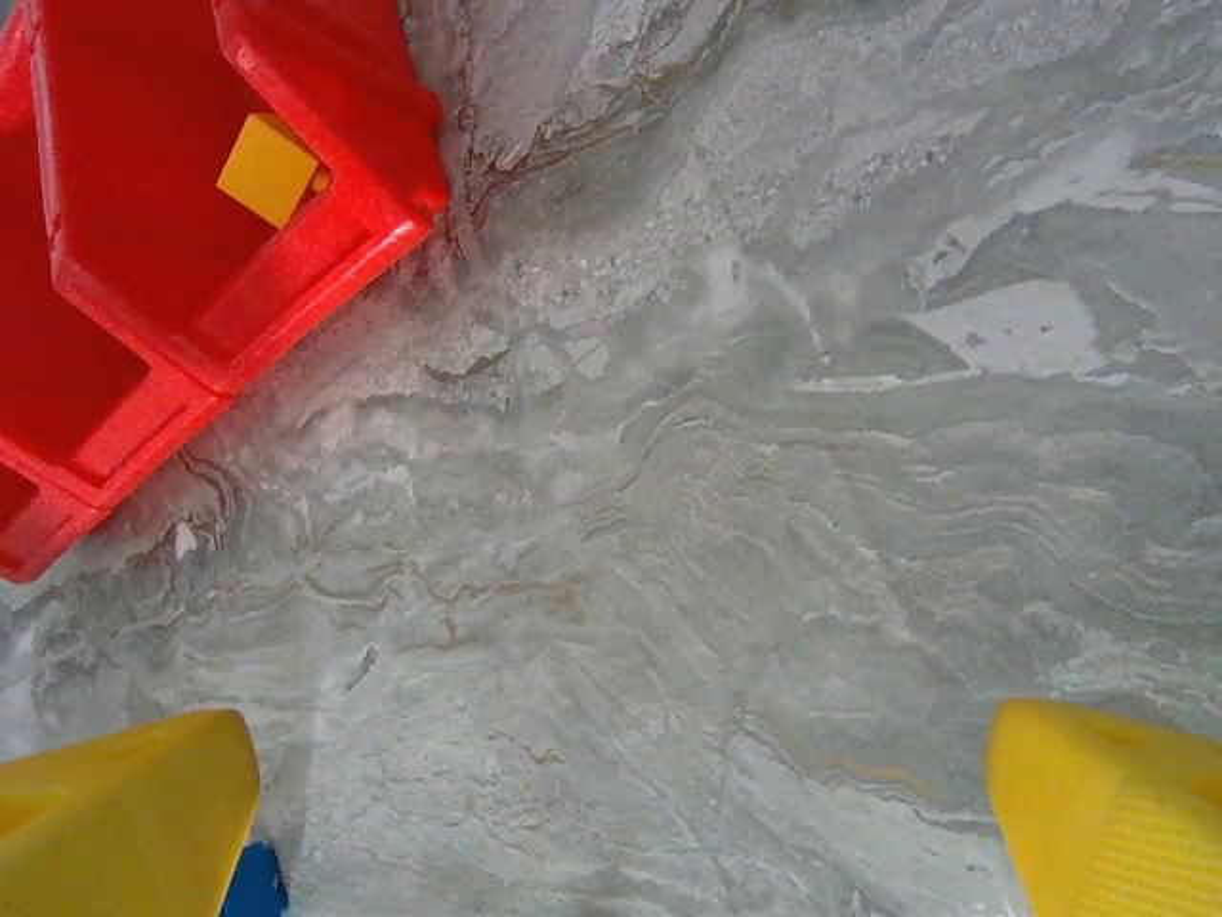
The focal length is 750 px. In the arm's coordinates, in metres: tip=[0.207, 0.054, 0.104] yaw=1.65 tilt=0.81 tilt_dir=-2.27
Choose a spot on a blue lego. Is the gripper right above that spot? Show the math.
Blue lego: at (256, 889)
Where the gripper would land: (867, 643)
Offset right in the image ≈ -0.240 m
Offset up in the image ≈ -0.112 m
Image right, in the arm's axes = (cos(yaw), sin(yaw)) = (cos(1.65), sin(1.65)) = (-0.079, 0.997)
Image up, in the arm's axes = (-sin(yaw), cos(yaw)) = (-0.997, -0.079)
Move = offset right × image right + offset up × image up = -0.240 × (-0.079, 0.997) + (-0.112) × (-0.997, -0.079) = (0.131, -0.230) m
New position = tip + move = (0.207, 0.054) + (0.131, -0.230) = (0.338, -0.176) m
Length of the move = √(0.131² + (-0.230)²) = 0.265 m
Lined up (within 0.02 m)? 0.265 ≥ 0.02, so no
